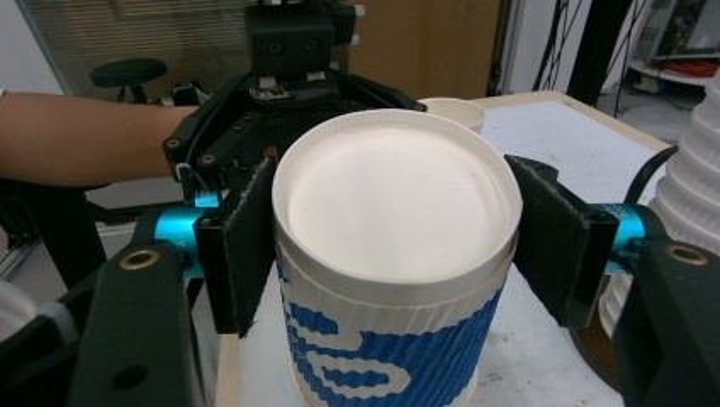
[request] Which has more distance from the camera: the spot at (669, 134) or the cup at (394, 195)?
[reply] the spot at (669, 134)
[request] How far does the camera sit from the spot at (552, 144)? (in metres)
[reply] About 0.490 m from the camera.
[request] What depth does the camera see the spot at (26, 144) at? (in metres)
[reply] 0.307 m.
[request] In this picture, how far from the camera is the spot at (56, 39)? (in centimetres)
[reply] 183.1 cm from the camera.
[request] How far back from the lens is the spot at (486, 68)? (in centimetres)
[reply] The depth is 195.5 cm.
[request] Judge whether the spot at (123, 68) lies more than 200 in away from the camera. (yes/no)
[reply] No
